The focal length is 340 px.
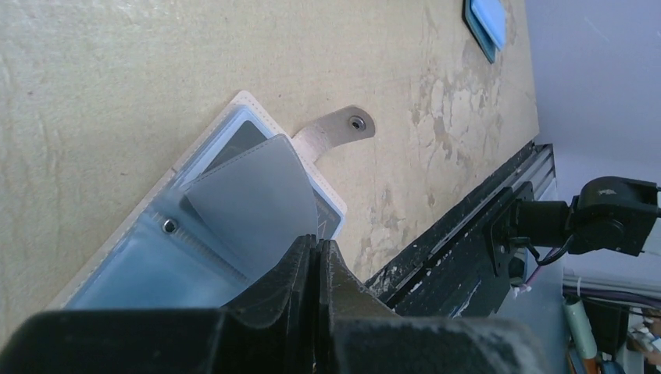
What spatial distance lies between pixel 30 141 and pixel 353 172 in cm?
17.6

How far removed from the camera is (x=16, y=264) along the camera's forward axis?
0.384 feet

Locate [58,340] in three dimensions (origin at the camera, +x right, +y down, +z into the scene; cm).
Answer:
(-2.5, 1.4, 3.1)

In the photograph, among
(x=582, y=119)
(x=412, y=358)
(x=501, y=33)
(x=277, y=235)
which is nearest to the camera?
(x=412, y=358)

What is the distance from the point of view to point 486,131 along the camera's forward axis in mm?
439

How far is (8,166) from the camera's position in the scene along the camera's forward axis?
0.116 meters

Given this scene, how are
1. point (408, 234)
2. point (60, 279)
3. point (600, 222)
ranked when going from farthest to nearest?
point (600, 222) > point (408, 234) > point (60, 279)

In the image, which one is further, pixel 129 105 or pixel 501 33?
pixel 501 33

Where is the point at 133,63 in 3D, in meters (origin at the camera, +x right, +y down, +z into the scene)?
(-0.084, -0.053, 0.145)

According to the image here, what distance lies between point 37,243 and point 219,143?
0.266 feet

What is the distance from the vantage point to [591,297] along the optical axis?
675mm

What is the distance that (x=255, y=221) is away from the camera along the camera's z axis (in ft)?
0.562

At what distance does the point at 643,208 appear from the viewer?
0.348 meters

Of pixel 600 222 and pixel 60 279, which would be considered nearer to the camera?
pixel 60 279

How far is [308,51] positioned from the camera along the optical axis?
217 mm

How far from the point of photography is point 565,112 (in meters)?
0.639

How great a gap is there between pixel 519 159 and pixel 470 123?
0.203 meters

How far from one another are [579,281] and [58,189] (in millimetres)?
857

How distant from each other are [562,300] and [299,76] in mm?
764

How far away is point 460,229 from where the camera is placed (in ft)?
1.237

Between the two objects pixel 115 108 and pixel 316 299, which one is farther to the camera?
pixel 115 108

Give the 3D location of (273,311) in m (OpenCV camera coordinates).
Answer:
(-0.012, 0.026, 0.070)
